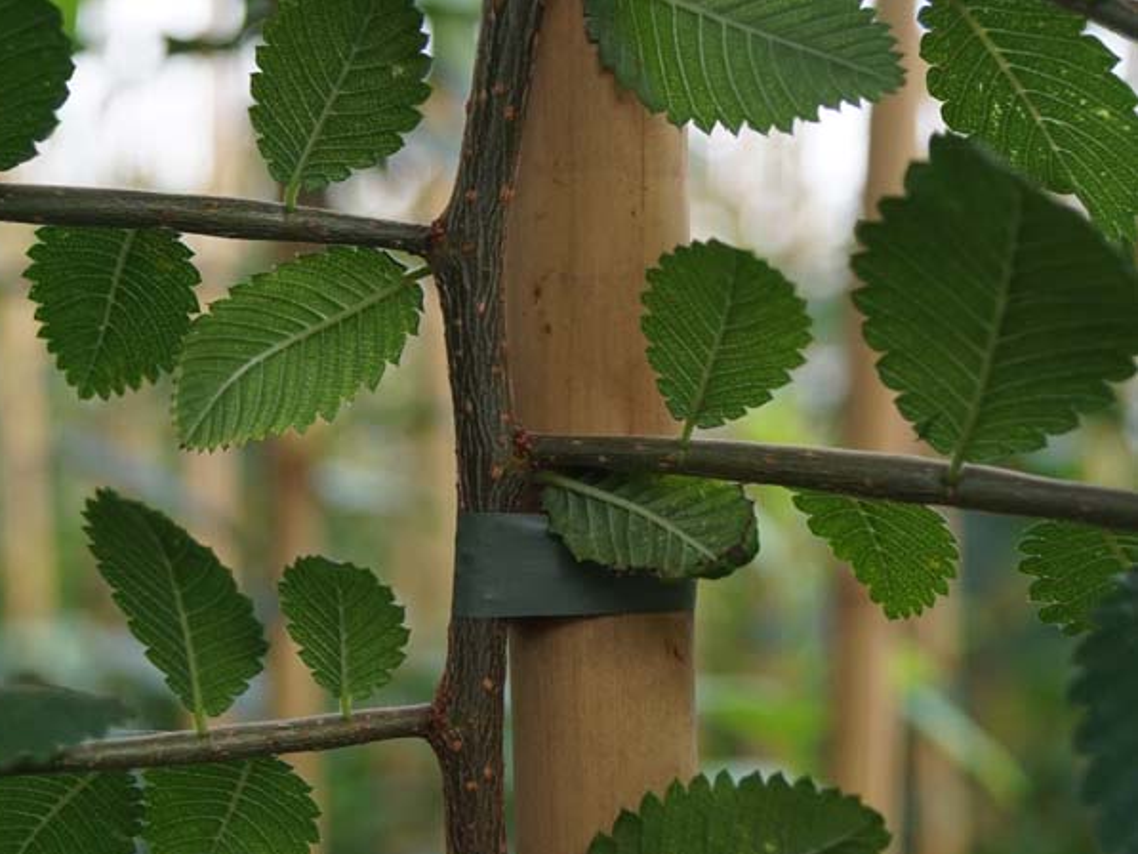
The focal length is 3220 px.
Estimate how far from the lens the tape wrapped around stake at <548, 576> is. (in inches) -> ~17.1 inches.
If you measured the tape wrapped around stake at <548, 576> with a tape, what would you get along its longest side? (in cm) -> ~3.3 centimeters.
